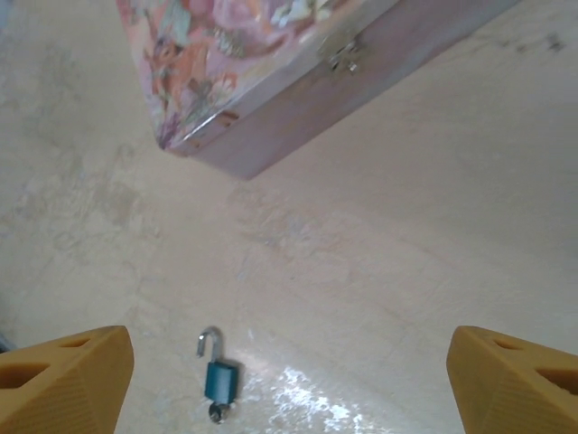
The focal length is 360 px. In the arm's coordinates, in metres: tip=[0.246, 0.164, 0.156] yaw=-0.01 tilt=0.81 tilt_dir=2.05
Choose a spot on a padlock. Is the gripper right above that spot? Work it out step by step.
Padlock: pixel (221, 380)
Where the gripper would land: (394, 317)
Offset right in the picture ≈ -0.124 m
Offset up in the picture ≈ -0.047 m
Picture right, in the arm's axes = (cos(yaw), sin(yaw)) = (cos(-0.01), sin(-0.01)) = (1.000, -0.010)
Picture up, in the arm's axes = (-sin(yaw), cos(yaw)) = (0.010, 1.000)
Move = offset right · picture right + offset up · picture up = -0.124 · (1.000, -0.010) + (-0.047) · (0.010, 1.000) = (-0.124, -0.046) m
New position = tip + move = (0.246, 0.164) + (-0.124, -0.046) = (0.122, 0.118) m
Distance to move = √((-0.124)² + (-0.046)²) = 0.132 m
Lined up (within 0.02 m)? 0.132 ≥ 0.02, so no
